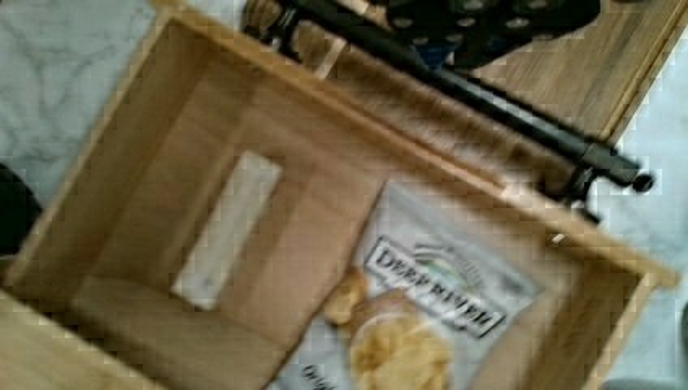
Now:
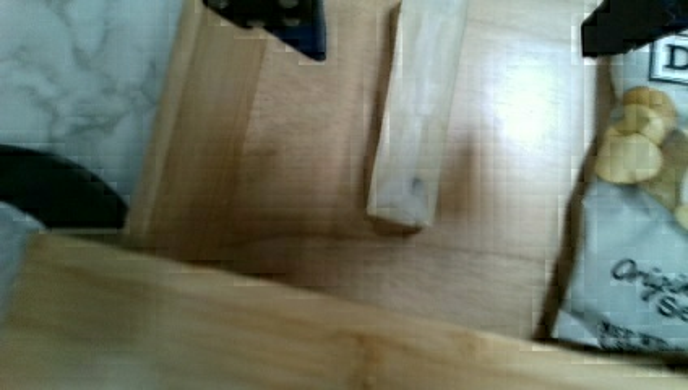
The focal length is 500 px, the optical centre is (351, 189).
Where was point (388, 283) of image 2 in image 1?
[186, 330]
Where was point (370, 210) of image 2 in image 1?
[175, 290]
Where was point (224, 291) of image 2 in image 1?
[44, 333]
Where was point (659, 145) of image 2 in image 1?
[352, 307]
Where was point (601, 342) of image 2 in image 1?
out of view
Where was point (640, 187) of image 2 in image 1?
[338, 328]
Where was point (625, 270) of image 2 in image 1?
[309, 372]
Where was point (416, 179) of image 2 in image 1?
[208, 280]
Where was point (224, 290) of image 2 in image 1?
[44, 332]
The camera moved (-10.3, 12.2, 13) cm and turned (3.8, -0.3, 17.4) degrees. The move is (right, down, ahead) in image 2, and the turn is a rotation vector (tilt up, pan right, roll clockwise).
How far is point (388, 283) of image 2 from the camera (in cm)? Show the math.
Match in image 1: (186, 330)
Lens distortion: small
With the camera's turn undone = (186, 330) rotated by (-3.8, 0.3, -17.4) degrees = (241, 410)
Disparity in x = 241 - 388 = -147 px
Pixels from centre = 241 - 351 = -110 px
Depth = (focal length × move right - pixels from centre × move ahead) / disparity = (500 × (-10.3) - (-110) × 13) / (-147) = (-5150 - (-1430)) / (-147) = -3720 / (-147) = 25.3 cm
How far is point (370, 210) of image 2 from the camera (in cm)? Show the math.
Match in image 1: (175, 290)
Lens distortion: small
With the camera's turn undone = (175, 290) rotated by (-3.8, 0.3, -17.4) degrees = (219, 373)
Disparity in y = 373 - 210 = 163 px
Pixels from centre = 373 - 189 = 184 px
Depth = (focal length × move down - pixels from centre × move ahead) / disparity = (500 × 12.2 - 184 × 13) / 163 = (6100 - 2392) / 163 = 3708 / 163 = 22.7 cm
